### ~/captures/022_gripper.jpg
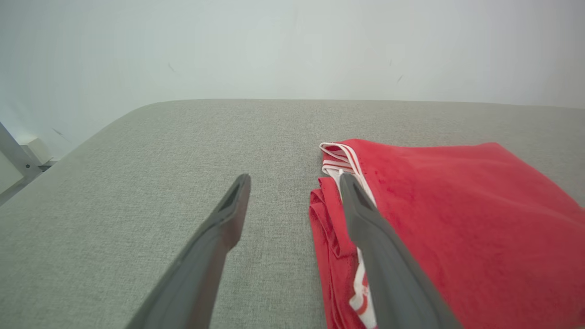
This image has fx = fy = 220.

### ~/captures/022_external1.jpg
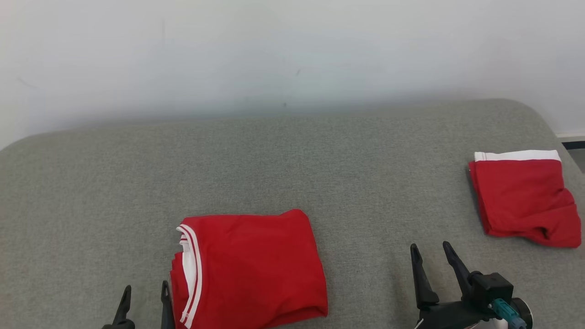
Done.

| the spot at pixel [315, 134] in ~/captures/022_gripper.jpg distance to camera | 30 centimetres |
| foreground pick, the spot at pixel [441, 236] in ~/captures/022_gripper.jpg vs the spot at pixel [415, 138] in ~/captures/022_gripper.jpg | the spot at pixel [441, 236] in ~/captures/022_gripper.jpg |
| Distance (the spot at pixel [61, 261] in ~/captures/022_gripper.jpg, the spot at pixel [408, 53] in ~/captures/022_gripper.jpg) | 69 centimetres |
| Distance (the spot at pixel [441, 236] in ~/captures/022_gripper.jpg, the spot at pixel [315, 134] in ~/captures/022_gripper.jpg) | 19 centimetres |
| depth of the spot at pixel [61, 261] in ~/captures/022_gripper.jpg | 17 centimetres |
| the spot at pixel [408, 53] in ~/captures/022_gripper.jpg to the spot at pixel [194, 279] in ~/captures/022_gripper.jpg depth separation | 46 centimetres |
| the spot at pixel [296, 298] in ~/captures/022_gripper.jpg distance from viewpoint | 15 centimetres |
